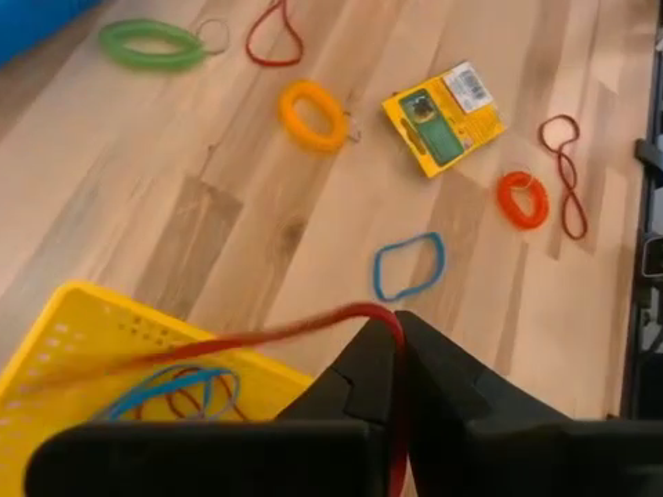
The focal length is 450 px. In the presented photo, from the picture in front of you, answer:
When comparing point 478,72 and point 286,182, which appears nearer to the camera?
point 286,182

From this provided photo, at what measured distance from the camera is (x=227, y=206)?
0.955ft

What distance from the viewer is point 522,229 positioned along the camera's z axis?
38.3 cm

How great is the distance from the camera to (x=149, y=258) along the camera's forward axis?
267 millimetres

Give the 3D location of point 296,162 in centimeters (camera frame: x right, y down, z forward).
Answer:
(-2.4, -6.1, 31.7)

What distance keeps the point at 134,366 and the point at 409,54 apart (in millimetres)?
319

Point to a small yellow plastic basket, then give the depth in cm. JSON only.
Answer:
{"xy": [36, 373], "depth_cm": 20.0}

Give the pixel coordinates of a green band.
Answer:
(154, 43)

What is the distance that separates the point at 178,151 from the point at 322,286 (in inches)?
4.97

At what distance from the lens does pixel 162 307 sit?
0.263 m

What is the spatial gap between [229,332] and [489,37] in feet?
1.207

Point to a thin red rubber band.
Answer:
(256, 336)

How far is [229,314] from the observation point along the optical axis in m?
0.276

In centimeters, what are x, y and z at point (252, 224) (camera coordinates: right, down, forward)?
(-5.1, -1.6, 29.4)

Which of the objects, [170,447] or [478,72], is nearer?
[170,447]

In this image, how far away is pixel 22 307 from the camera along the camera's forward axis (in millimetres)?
238

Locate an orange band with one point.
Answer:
(312, 113)

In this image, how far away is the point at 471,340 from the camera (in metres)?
0.336

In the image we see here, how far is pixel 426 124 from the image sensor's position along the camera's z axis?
355 millimetres

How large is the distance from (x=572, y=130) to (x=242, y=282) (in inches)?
14.50

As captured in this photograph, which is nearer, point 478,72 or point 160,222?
point 160,222
